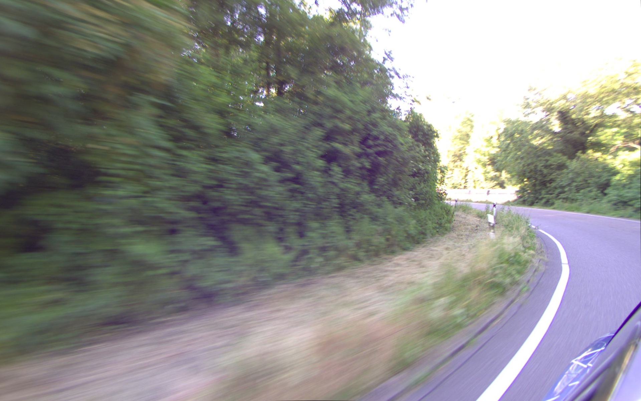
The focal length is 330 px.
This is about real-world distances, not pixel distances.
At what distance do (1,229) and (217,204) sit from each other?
3.11 m

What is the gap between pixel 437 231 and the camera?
559 inches

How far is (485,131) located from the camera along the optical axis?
77.7 meters

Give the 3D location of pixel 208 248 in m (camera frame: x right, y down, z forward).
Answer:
(-2.23, 1.03, 6.82)

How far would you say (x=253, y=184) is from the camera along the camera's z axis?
6811 mm

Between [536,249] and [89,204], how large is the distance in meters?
10.4

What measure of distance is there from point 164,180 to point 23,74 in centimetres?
240

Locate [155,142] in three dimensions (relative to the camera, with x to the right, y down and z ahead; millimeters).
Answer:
(-2753, -886, 5682)

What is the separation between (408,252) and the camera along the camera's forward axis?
10007 mm

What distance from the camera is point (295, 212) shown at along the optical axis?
7607 mm

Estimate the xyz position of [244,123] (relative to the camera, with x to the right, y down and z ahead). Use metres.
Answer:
(-1.79, -1.76, 8.27)

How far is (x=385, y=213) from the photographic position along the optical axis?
33.2ft

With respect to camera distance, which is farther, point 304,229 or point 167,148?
point 304,229

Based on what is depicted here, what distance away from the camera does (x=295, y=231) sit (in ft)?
26.0

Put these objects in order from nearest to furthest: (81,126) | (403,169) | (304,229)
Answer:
(81,126)
(304,229)
(403,169)

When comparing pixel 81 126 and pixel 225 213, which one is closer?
pixel 81 126

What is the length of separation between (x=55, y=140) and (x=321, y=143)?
5853 mm

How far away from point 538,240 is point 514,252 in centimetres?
525

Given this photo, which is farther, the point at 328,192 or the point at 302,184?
the point at 328,192

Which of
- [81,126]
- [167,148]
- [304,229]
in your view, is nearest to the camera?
[81,126]

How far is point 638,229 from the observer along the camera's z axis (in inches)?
529

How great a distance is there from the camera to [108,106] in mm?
5176

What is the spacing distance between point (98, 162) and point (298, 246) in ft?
13.3
